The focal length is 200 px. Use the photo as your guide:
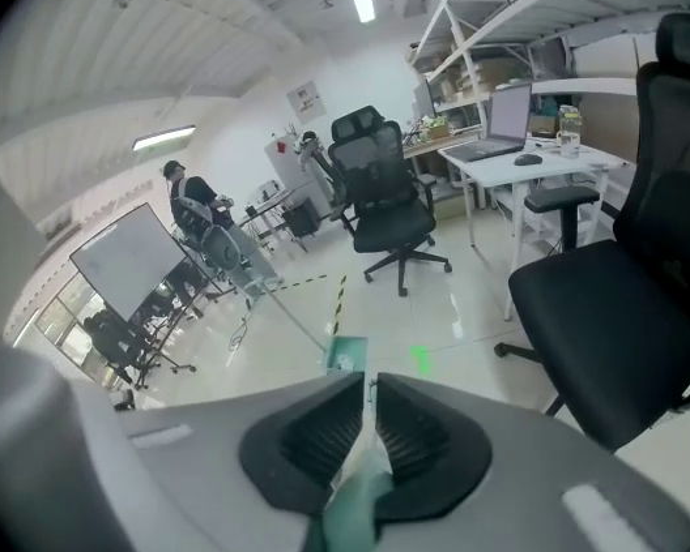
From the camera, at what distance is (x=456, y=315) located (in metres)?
1.00

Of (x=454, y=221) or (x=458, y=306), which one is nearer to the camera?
(x=458, y=306)

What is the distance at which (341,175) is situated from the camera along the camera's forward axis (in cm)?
136.2

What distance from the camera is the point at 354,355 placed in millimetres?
1122

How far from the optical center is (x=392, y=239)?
1.07m

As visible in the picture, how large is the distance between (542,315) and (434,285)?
923 millimetres

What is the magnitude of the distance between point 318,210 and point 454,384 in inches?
132.30

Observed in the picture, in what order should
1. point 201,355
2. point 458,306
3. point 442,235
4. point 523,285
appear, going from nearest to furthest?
point 523,285 → point 458,306 → point 442,235 → point 201,355

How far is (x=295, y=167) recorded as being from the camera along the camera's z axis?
10.027 feet

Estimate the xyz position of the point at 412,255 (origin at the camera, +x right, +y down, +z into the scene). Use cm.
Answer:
(48.8, -15.5, 137.4)

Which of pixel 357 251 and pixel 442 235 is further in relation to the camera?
pixel 442 235

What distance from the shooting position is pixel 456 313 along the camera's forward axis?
1002mm

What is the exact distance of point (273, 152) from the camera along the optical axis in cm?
288.9

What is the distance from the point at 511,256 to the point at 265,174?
13.381 feet

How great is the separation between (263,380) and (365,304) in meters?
0.93

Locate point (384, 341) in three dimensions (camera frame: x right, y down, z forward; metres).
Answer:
(0.230, 0.388, 1.112)

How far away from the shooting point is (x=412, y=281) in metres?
1.37
